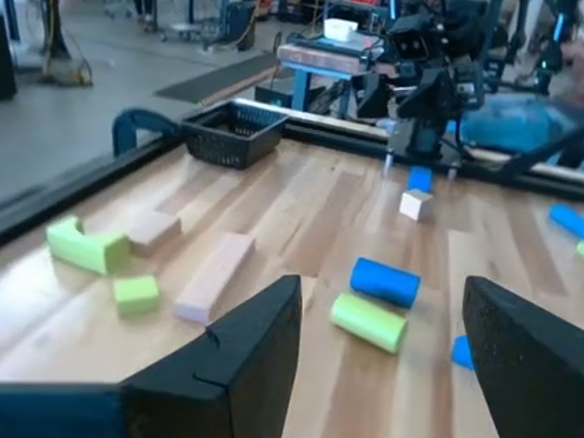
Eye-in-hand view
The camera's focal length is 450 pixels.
[request] How far do the fingertips need to slide left or right to match up with the green block at (95, 252)? Answer in mm.
[reply] Left: 231 mm.
[request] The green block at (95, 252) — how far ahead of the fingertips along the approach axis? Answer in mm.
[reply] 255 mm.
